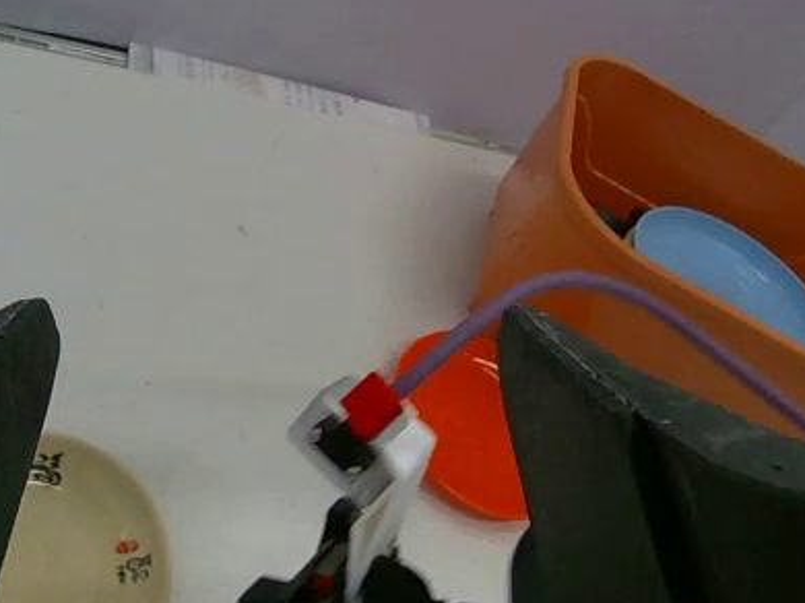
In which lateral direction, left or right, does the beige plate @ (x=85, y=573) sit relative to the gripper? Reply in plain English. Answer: Left, judging by the image.
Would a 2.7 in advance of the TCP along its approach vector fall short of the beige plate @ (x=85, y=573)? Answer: no
